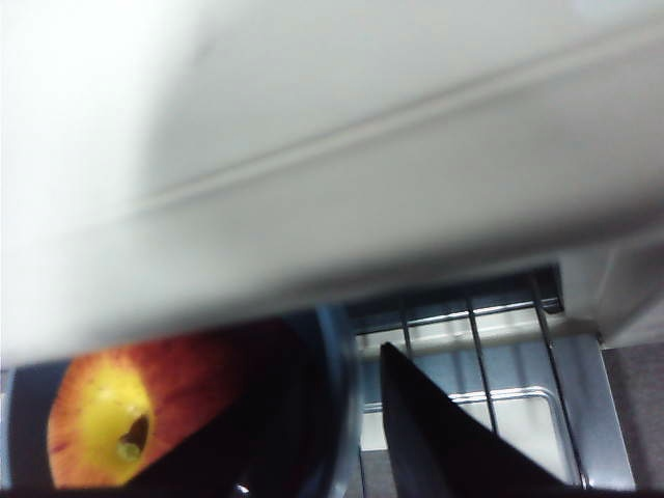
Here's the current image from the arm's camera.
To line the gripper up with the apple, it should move 2 in left and 0 in down.
